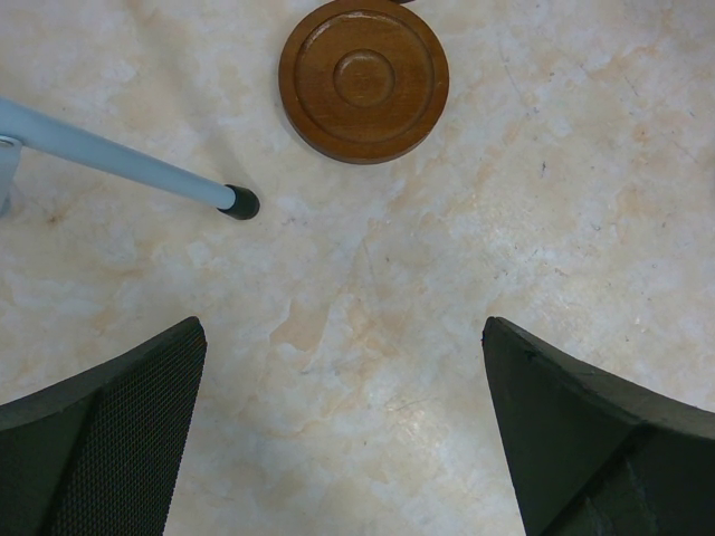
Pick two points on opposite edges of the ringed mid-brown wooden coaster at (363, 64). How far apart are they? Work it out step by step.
True size: about 10.9 cm
Opposite edges: (279, 82), (448, 82)
Apparent size = 448 - 279 = 169 px
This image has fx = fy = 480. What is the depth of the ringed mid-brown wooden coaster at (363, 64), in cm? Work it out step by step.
Distance = focal length * true size / apparent size = 480 * 10.9 / 169 = 31.0 cm
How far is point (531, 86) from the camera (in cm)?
32.4
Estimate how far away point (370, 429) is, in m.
0.300
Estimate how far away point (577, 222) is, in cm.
31.7
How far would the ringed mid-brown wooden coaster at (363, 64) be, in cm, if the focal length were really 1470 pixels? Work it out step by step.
Distance = focal length * true size / apparent size = 1470 * 10.9 / 169 = 94.8 cm
